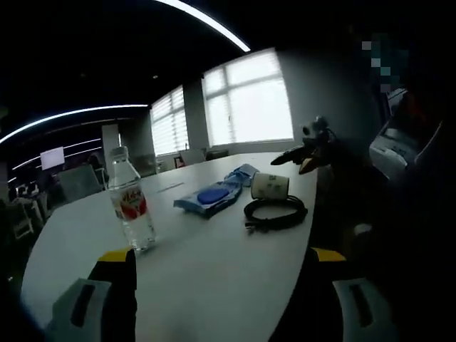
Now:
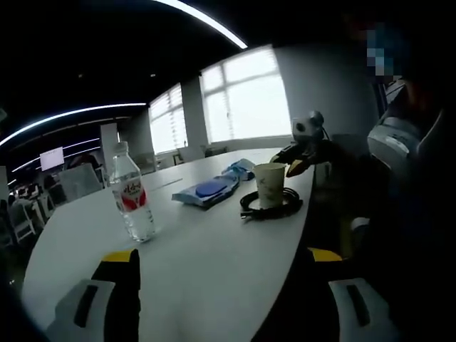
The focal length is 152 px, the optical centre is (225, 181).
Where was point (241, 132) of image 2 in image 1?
[242, 136]
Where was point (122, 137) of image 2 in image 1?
[123, 138]
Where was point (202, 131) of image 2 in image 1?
[203, 134]
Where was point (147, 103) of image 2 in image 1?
[148, 105]
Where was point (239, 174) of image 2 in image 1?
[242, 180]
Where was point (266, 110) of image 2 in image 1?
[268, 113]
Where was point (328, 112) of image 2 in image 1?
[329, 117]
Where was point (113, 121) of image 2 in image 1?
[115, 122]
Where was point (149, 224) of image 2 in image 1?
[149, 233]
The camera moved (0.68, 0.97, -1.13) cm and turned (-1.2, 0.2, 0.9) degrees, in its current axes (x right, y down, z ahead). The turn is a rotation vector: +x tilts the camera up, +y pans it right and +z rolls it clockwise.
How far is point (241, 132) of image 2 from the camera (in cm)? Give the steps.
Match in image 1: (242, 136)
Lens distortion: small
With the camera's turn undone = (242, 136) rotated by (1.2, -0.2, -0.9) degrees = (241, 132)
Shift in x = 241 − 241 = 0 px, too small to triangulate
Depth by eye ≈ 275.6 cm
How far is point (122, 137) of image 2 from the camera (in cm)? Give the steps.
Match in image 1: (123, 138)
Lens distortion: too large to triangulate
Depth by eye ≈ 556.2 cm
